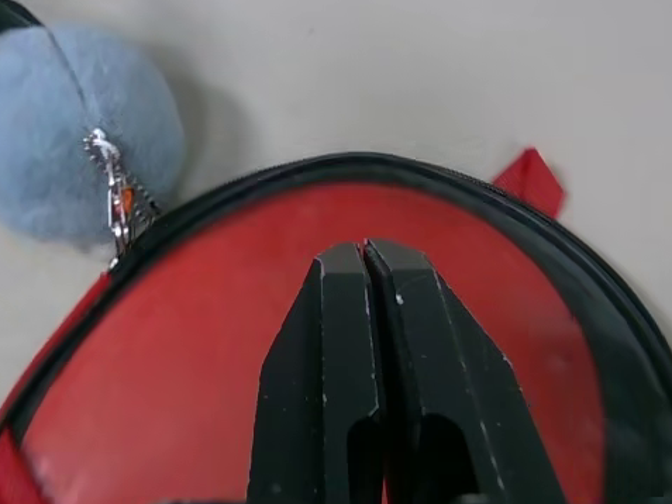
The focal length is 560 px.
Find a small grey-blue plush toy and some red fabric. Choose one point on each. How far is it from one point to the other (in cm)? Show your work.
Small grey-blue plush toy: pixel (47, 85), depth ≈ 18.4 cm
Red fabric: pixel (526, 179), depth ≈ 19.1 cm
Offset in the image plane ≈ 16.5 cm
Depth offset = 19.1 − 18.4 = 0.7 cm
Distance = √(offset in the image plane² + depth offset²) = √(16.5² + 0.7²) = 16.5 cm
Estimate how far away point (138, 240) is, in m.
0.197
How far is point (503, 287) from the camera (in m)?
0.164
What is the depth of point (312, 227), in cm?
18.8
